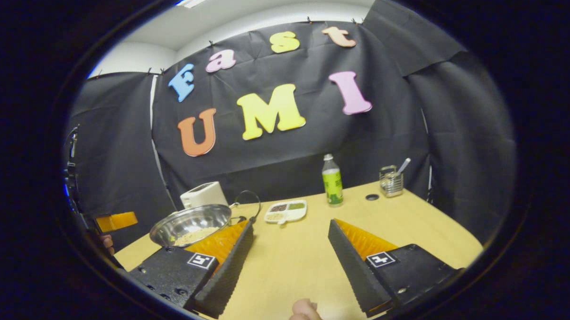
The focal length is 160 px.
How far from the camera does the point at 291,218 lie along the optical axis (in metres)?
0.500

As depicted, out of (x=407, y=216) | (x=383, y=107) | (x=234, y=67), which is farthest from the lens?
(x=234, y=67)

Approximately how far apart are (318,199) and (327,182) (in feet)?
0.524

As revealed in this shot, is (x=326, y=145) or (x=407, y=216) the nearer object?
(x=407, y=216)

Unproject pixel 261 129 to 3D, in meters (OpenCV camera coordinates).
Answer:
(-0.138, -0.201, 0.862)

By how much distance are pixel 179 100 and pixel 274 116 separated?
0.837 meters

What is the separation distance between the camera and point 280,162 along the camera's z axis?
0.849 m

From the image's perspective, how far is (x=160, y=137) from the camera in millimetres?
935

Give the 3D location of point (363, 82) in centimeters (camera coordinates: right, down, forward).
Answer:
(48.8, -55.5, 74.6)

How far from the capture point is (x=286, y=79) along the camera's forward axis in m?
0.834

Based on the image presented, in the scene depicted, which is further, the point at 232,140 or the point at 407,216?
the point at 232,140

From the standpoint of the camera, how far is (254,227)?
1.651ft

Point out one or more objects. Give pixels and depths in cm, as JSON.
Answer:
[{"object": "wooden table", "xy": [409, 227], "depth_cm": 25.2}, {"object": "green bottle", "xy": [332, 181], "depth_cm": 51.0}, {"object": "pot", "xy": [190, 227], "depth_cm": 42.9}, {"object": "metal holder", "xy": [391, 181], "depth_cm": 44.0}]

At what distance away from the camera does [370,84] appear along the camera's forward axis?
0.750 meters

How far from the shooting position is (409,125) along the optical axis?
0.687 metres

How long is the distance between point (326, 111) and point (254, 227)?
75.1cm

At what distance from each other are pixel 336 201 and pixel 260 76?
3.013ft

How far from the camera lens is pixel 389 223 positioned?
31.0 cm
